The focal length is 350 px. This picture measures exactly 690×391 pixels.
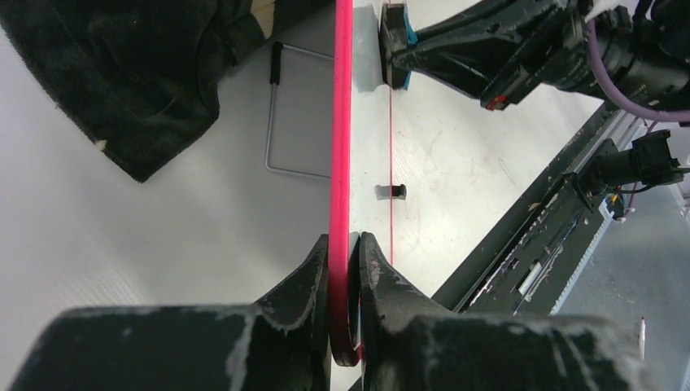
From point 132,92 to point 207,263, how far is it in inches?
6.50

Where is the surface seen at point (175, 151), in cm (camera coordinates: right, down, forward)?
(-16.0, -4.1, 31.9)

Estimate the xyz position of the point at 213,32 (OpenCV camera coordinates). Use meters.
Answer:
(-0.119, -0.142, 0.302)

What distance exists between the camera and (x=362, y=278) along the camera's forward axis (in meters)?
0.10

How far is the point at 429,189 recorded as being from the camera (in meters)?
0.47

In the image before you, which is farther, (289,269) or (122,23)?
(289,269)

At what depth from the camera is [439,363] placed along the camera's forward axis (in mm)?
31

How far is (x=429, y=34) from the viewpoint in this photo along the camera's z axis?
0.27 metres

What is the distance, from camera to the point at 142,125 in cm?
30.9

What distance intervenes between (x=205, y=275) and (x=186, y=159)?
109 millimetres

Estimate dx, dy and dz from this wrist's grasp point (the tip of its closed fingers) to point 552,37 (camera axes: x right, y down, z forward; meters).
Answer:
(0.135, -0.123, 0.079)

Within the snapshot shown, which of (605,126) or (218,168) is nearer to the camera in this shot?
(218,168)

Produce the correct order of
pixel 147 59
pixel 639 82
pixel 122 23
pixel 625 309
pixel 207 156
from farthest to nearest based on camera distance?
pixel 625 309
pixel 207 156
pixel 147 59
pixel 122 23
pixel 639 82

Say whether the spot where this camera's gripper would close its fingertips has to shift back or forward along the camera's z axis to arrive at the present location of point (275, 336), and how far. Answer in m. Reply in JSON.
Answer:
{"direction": "back", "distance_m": 0.107}

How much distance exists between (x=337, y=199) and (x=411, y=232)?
1.136 feet

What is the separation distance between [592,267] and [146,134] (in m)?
0.70

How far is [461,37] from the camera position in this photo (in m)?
0.25

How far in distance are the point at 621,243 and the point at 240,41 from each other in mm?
756

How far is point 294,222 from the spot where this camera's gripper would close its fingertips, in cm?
22.5

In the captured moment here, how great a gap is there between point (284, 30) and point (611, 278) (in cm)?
68.6

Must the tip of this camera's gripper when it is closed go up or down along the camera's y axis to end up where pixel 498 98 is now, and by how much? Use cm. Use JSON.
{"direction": "up", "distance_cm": 9.5}

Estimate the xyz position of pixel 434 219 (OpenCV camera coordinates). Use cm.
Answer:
(11.1, 3.0, 46.3)

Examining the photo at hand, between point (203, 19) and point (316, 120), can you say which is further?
point (316, 120)

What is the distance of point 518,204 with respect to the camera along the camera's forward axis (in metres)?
0.56

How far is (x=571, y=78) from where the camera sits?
0.821 feet

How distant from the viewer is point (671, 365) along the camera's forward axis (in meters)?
0.67

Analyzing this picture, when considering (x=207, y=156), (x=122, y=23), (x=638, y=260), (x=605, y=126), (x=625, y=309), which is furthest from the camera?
(x=605, y=126)
